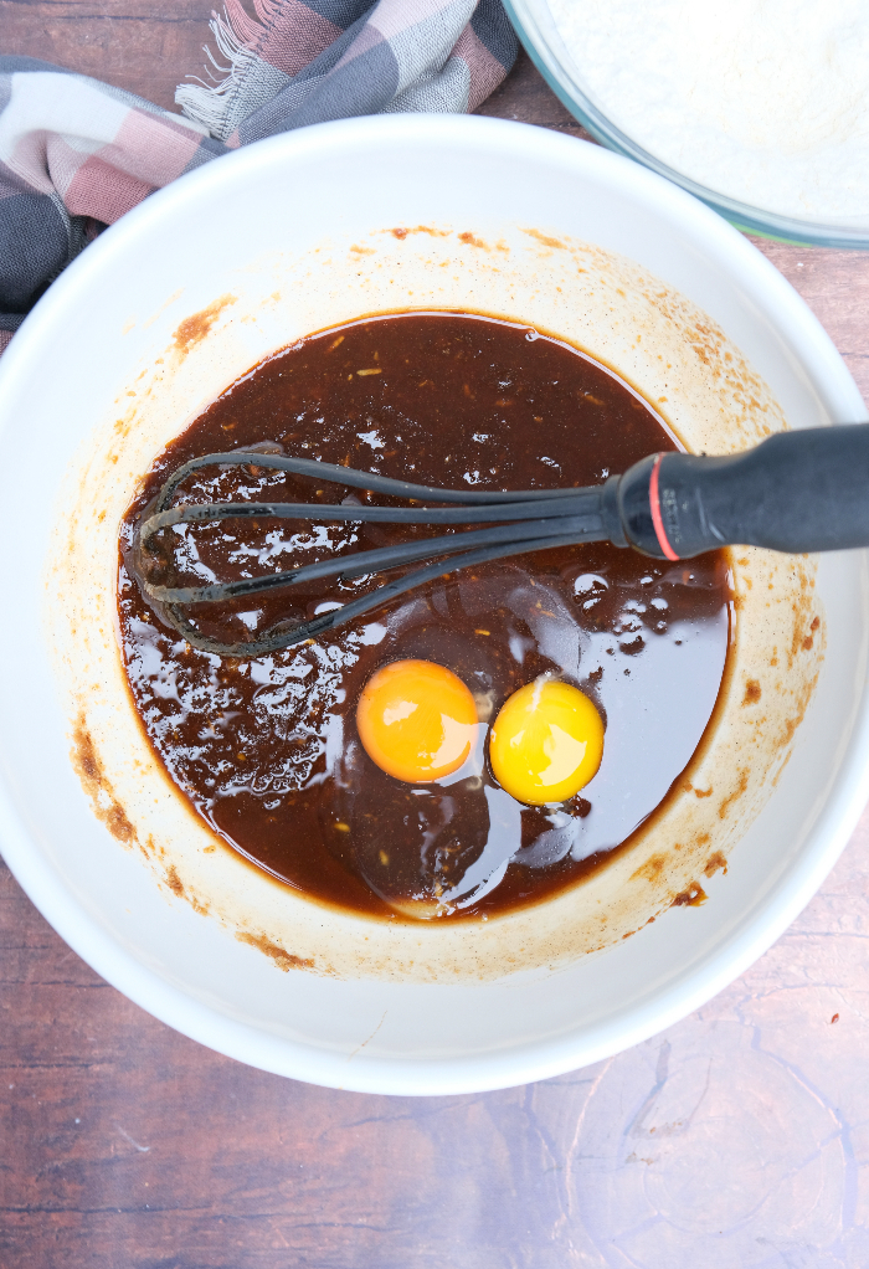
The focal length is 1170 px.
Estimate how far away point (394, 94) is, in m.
0.394
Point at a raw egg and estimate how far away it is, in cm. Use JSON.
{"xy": [416, 722], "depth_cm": 39.9}
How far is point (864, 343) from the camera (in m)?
0.404
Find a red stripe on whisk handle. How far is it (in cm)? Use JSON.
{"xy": [657, 512], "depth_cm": 32.3}
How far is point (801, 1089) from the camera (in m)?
0.416
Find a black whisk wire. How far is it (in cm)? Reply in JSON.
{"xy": [446, 549], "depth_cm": 35.2}
